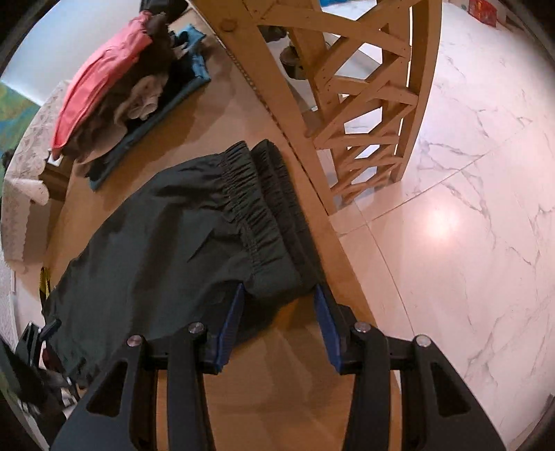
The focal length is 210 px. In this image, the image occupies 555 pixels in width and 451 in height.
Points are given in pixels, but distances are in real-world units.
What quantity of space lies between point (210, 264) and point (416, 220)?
2.218 feet

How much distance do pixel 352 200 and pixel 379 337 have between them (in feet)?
2.171

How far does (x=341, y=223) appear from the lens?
67.6cm

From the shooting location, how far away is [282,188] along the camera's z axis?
12.2 cm

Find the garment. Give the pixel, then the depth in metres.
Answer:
[166,250], 0.135 metres

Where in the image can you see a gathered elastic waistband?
(256, 194)

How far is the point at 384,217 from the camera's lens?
62.6 cm

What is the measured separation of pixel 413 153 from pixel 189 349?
0.826 meters

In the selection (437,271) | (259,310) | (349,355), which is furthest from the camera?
(437,271)

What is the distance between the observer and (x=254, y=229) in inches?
4.71

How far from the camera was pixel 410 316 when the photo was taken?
53.4cm

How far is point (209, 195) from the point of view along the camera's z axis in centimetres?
13.6

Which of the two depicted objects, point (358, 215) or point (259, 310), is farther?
point (358, 215)

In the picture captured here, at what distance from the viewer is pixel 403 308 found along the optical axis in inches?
21.60

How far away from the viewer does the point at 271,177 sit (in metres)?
0.124

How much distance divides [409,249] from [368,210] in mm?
186

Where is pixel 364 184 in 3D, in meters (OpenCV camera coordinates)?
(0.249, -0.134, 0.562)

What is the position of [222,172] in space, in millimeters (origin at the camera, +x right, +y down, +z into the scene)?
(-37, -39, 135)

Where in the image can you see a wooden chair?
[364,103]

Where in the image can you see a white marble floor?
(469, 208)

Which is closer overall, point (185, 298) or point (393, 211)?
point (185, 298)
